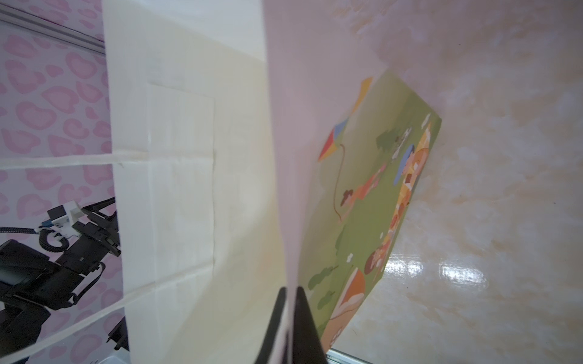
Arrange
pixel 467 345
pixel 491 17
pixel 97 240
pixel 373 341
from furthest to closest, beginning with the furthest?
pixel 97 240 → pixel 373 341 → pixel 467 345 → pixel 491 17

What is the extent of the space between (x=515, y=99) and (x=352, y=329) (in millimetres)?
350

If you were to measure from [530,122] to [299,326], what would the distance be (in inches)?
11.60

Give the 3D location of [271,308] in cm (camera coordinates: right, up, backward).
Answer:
(-2.0, -12.9, -22.1)

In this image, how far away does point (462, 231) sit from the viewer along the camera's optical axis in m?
0.24

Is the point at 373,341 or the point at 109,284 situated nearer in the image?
the point at 373,341

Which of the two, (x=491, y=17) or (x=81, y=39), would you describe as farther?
(x=81, y=39)

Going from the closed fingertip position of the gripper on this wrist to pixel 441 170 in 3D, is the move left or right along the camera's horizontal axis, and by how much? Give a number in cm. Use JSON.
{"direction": "right", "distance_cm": 18.5}

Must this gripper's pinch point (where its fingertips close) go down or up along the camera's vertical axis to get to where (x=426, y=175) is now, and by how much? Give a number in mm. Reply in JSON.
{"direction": "up", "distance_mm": 59}

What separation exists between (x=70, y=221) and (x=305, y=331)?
579 mm

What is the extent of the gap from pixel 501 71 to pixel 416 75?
0.253 feet

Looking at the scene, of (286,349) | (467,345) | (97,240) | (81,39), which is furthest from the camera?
(81,39)

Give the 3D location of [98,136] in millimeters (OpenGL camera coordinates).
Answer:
(-640, 143, -679)

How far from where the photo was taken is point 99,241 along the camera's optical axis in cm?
40.1

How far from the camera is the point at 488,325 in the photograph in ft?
0.79

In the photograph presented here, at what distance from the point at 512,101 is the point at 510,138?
36 mm

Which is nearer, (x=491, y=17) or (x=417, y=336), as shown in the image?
(x=491, y=17)

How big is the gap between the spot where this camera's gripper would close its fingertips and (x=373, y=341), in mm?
310

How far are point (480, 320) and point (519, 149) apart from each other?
191 mm

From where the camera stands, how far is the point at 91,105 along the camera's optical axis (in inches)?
26.24

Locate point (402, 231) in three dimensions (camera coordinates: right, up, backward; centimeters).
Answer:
(15.3, -6.2, -27.6)

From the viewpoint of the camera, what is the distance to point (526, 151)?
8.22 inches

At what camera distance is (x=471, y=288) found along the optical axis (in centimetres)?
24.4

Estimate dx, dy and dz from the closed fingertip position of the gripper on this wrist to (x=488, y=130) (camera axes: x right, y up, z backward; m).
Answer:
(0.218, 0.104, -0.127)

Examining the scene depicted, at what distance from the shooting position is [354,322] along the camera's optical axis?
0.33m

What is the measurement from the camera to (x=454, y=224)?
246 millimetres

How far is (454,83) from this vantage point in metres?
0.23
